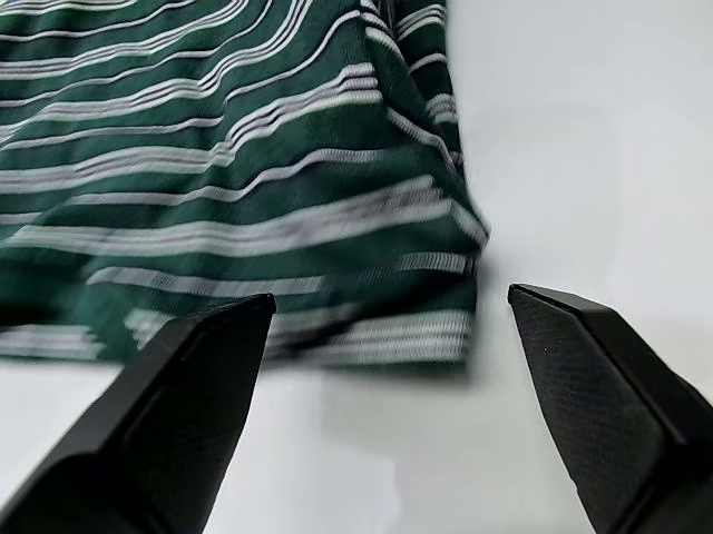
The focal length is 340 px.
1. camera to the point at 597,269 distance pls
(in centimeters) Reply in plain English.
The range from the camera to the point at 597,269 is 10.6 centimeters.
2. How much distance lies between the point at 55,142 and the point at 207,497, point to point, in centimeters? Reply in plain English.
The Euclidean distance from the point at 55,142 to the point at 207,497 measures 20.1 centimeters.
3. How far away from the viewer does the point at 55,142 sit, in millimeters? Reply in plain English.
From the viewpoint of this photo, the point at 55,142 is 172 millimeters away.
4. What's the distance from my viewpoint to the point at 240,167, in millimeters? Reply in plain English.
Looking through the camera, the point at 240,167 is about 134 millimeters away.
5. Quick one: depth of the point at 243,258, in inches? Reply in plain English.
From the lens, the point at 243,258 is about 4.9 inches away.
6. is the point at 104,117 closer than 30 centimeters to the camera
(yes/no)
yes
